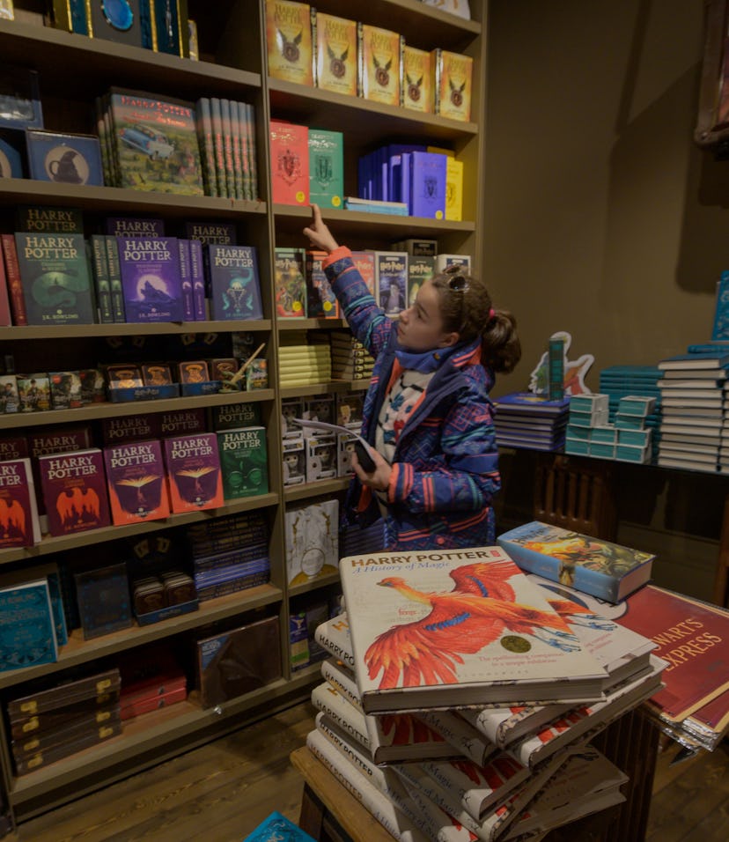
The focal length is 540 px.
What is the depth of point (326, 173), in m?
2.088
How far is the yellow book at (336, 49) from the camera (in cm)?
200.4
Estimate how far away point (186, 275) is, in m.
1.842
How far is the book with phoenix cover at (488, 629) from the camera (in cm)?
77.0
